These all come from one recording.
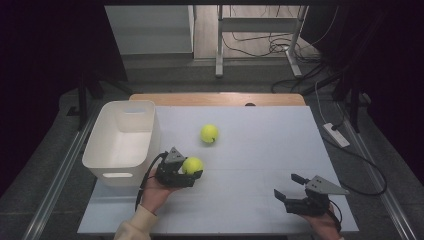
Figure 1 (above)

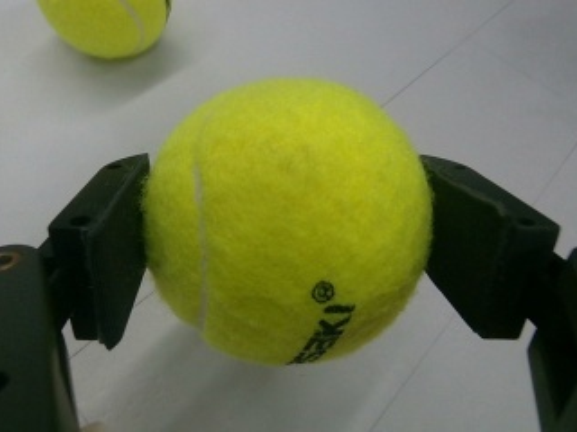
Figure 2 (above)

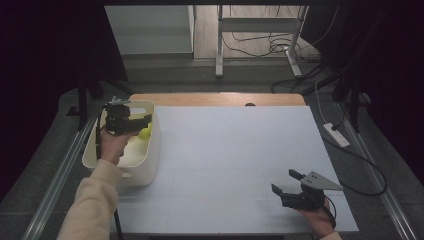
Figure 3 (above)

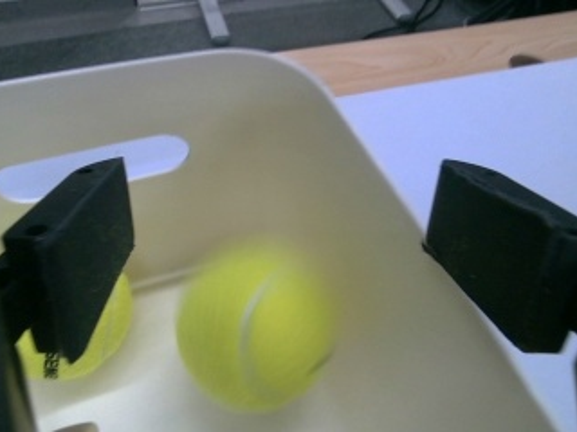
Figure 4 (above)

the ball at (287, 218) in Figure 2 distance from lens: 7.6cm.
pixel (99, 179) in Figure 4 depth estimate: 8.4cm.
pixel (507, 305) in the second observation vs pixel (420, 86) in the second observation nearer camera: Pixel (507, 305) in the second observation.
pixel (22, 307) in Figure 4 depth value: 6.6cm.
